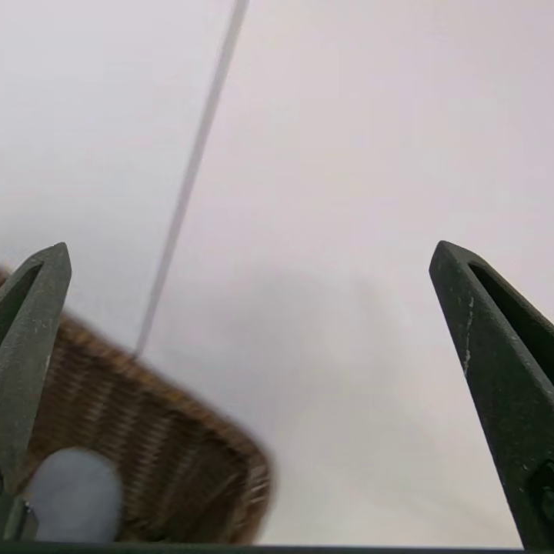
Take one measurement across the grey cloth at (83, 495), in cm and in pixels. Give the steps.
Real span ~ 5.6 cm
Edge pixels: (24, 493), (122, 497)
Apparent span = sqrt((122 - 24)**2 + (497 - 493)**2) = 98 px
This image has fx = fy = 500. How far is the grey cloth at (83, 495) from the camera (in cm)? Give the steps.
Distance = focal length * real span / apparent span = 500 * 5.6 / 98 = 28.6 cm
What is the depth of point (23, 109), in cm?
33.5
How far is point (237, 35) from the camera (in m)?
0.252
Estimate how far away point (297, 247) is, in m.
0.262
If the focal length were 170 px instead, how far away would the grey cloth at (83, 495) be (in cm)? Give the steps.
Distance = focal length * real span / apparent span = 170 * 5.6 / 98 = 9.7 cm
